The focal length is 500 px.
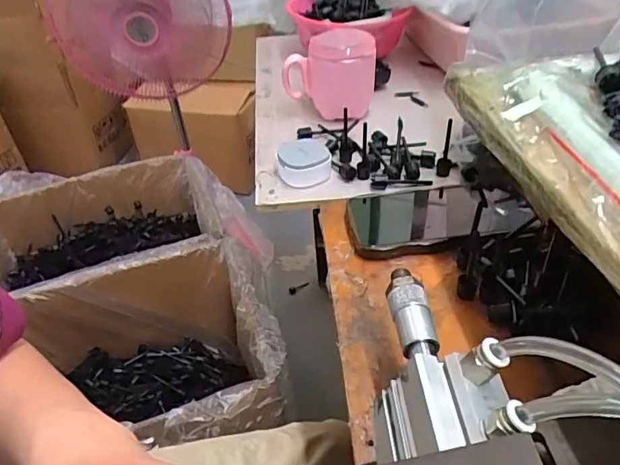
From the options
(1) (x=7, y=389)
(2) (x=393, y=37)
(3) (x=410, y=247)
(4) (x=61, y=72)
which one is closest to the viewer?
(1) (x=7, y=389)

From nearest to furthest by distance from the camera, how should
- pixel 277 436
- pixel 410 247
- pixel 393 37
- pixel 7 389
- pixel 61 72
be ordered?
pixel 7 389 < pixel 410 247 < pixel 277 436 < pixel 393 37 < pixel 61 72

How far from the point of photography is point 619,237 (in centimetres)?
22.9

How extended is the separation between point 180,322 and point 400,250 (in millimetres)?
591

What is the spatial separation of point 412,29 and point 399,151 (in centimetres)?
30.4

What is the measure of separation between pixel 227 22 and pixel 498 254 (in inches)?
33.11

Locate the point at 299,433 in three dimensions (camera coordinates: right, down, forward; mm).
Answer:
(-11, 212, 531)

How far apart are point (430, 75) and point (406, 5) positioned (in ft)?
0.33

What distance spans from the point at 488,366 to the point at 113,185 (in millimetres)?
1010

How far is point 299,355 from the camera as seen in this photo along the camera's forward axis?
1.19 meters

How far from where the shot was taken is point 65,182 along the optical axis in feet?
3.53

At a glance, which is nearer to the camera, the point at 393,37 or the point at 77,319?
the point at 393,37

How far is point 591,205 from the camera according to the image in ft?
0.81

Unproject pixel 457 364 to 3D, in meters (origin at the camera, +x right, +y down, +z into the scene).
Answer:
(0.070, 0.063, 0.239)

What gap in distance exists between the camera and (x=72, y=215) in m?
1.09

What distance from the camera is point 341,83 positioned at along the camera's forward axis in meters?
0.60

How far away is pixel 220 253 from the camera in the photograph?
85.6cm

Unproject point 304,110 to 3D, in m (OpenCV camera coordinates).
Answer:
(-0.006, -0.153, 0.632)

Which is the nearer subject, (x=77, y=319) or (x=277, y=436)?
(x=277, y=436)

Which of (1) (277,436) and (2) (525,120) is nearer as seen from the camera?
(2) (525,120)

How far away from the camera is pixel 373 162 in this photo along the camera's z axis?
1.743 feet

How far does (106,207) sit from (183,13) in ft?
1.45

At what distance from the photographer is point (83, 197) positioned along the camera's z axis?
1.09 m
